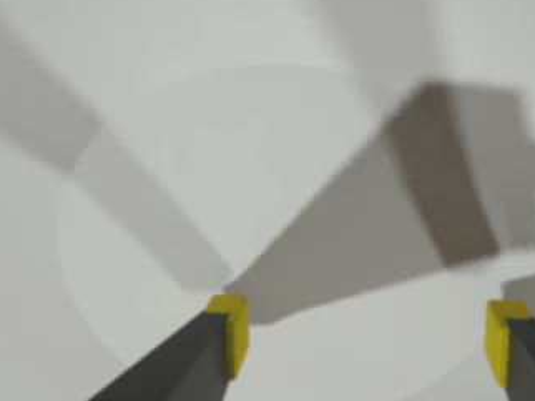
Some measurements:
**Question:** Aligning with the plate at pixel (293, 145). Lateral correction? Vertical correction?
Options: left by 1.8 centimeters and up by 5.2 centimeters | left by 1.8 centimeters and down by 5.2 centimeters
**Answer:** left by 1.8 centimeters and up by 5.2 centimeters

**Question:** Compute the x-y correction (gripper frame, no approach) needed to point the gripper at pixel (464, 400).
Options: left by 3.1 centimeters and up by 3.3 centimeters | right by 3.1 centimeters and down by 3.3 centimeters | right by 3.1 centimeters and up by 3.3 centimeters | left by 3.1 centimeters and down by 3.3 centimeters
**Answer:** right by 3.1 centimeters and down by 3.3 centimeters

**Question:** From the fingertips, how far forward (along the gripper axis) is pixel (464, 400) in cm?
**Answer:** 1.6 centimeters.

